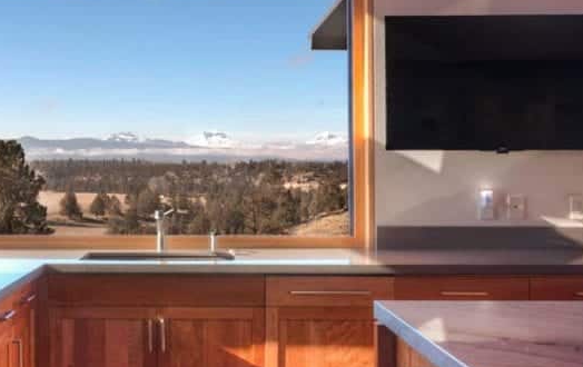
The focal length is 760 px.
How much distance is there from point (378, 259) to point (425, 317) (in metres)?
1.50

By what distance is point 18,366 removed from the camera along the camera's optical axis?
9.16ft

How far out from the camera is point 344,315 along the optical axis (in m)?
3.26

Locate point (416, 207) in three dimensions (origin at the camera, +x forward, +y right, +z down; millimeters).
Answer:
(3855, 614, 119)

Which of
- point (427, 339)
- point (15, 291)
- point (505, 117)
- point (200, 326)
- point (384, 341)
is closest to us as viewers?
point (427, 339)

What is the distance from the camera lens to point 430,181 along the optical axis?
12.7 ft

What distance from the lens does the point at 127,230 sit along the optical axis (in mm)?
3879

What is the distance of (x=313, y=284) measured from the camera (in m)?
3.24

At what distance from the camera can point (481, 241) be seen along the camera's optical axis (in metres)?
3.86

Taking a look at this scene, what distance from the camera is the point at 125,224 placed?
3.88 metres

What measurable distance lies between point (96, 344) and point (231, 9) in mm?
1838

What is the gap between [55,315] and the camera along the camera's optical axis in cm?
316

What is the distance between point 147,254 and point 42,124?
0.89m

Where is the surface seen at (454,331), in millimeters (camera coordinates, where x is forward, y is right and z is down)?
(1698, 351, 324)

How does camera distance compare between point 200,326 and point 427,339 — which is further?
point 200,326

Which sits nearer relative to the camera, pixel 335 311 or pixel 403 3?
pixel 335 311

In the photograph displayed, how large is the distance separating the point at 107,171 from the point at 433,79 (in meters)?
1.71

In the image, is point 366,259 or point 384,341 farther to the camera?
point 366,259

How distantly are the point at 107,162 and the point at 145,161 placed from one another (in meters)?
0.20

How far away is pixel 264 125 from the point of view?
3.96 meters

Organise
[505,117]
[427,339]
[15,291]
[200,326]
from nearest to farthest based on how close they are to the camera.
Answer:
[427,339], [15,291], [200,326], [505,117]

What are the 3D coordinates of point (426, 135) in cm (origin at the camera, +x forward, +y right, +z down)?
(378, 65, -23)

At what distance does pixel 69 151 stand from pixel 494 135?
2.13 meters
